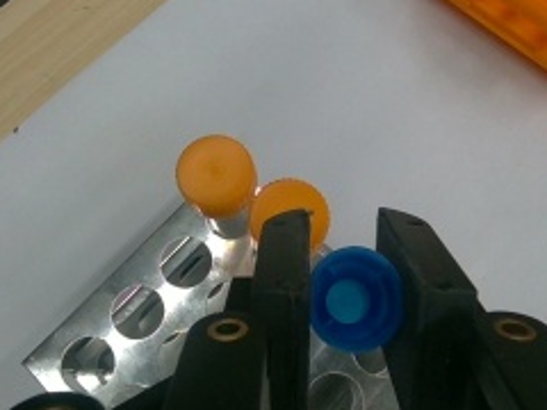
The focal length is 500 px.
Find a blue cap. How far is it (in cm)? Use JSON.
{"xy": [358, 299], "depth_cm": 9.0}
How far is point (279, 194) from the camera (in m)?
0.109
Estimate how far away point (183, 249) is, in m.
0.178
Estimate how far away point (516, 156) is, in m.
0.263
